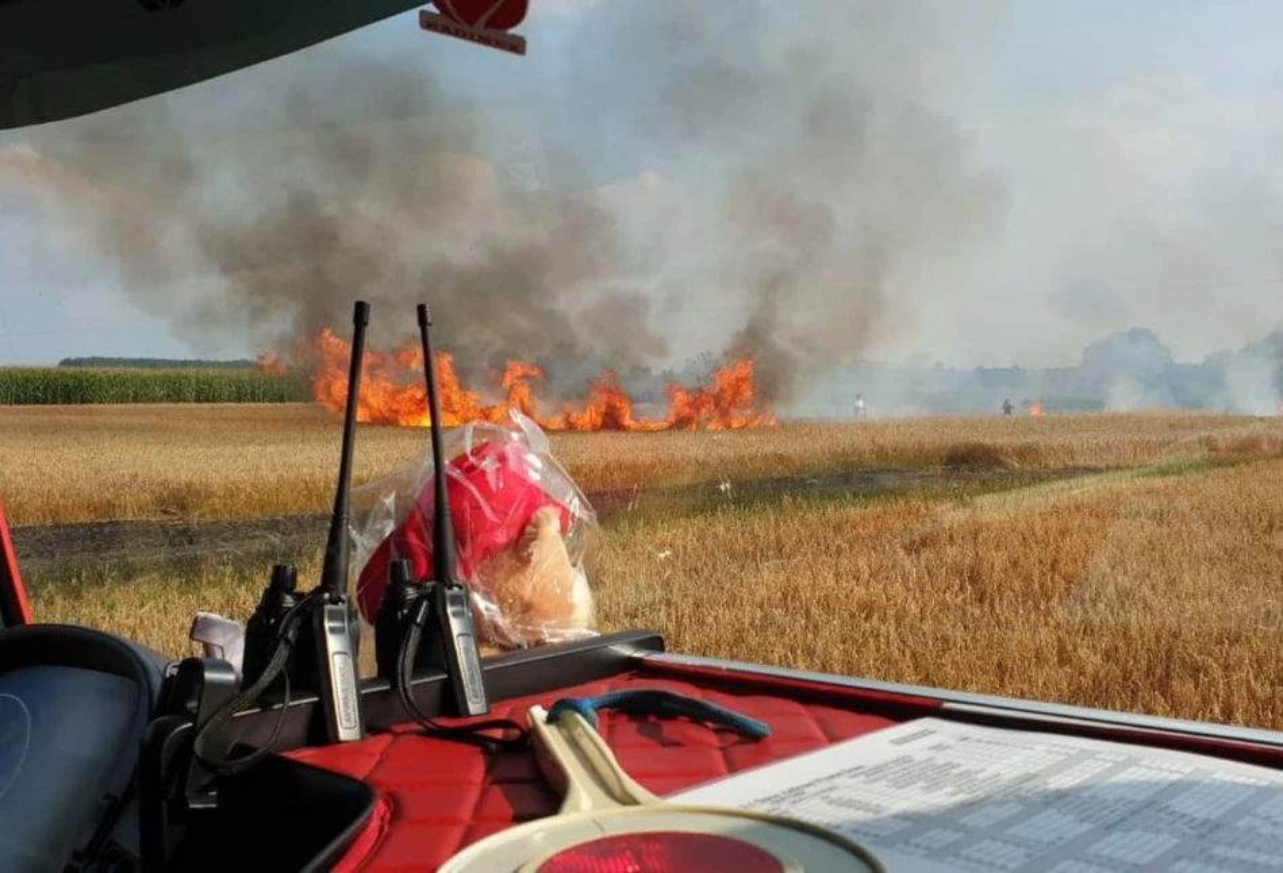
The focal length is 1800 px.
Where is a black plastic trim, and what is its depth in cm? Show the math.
Position in the image: (434, 687)
Opposite edges: (215, 743), (661, 642)
Size in the image = √((661 - 215)² + (743 - 642)²) = 457 px
Physical size ≈ 30.2 cm
Distance from the camera = focal length · physical size / size in the image = 1800 · 30.2 / 457 = 118.9 cm
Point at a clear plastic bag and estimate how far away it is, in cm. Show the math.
Position in the image: (488, 533)
Opposite edges: (367, 484), (591, 592)
Size in the image = √((591 - 367)² + (592 - 484)²) = 249 px
Physical size ≈ 18.1 cm
Distance from the camera = focal length · physical size / size in the image = 1800 · 18.1 / 249 = 130.8 cm
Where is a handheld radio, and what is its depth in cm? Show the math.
Position in the image: (437, 608)
Opposite edges: (421, 304), (445, 738)
Size in the image = √((445 - 421)² + (738 - 304)²) = 435 px
Physical size ≈ 27.8 cm
Distance from the camera = focal length · physical size / size in the image = 1800 · 27.8 / 435 = 115.0 cm
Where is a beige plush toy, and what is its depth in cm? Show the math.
Position in the image: (531, 591)
Opposite edges: (510, 649), (556, 510)
Size in the image = √((556 - 510)² + (649 - 510)²) = 146 px
Physical size ≈ 10.6 cm
Distance from the camera = focal length · physical size / size in the image = 1800 · 10.6 / 146 = 130.7 cm
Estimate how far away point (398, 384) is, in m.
1.40
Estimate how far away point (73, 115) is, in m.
1.70
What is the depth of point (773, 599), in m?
1.38
